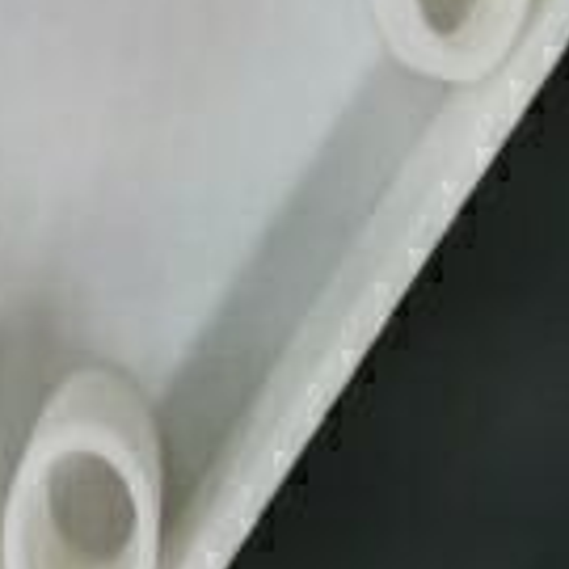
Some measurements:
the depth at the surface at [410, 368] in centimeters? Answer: 19
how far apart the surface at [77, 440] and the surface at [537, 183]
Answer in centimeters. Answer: 13
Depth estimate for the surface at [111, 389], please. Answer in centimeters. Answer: 17
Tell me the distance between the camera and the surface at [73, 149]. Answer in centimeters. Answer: 17
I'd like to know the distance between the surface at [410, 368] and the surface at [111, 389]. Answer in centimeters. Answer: 8
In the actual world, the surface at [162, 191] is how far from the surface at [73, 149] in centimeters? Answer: 2
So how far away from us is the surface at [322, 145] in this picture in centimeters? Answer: 18
